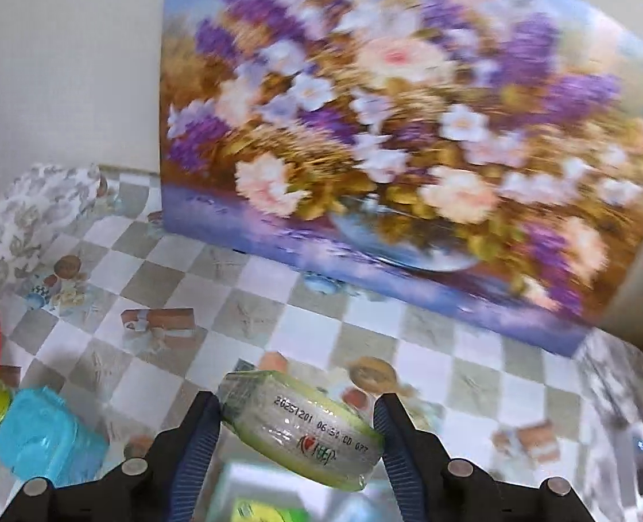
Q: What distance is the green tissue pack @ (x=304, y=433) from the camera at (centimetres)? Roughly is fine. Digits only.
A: 9
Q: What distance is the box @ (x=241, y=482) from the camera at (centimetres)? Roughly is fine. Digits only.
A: 26
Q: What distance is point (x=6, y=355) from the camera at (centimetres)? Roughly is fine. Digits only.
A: 30
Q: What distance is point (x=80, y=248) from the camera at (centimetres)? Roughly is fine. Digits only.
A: 43
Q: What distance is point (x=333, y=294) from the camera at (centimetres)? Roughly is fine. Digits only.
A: 41
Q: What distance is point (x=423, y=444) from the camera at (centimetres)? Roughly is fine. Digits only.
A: 8
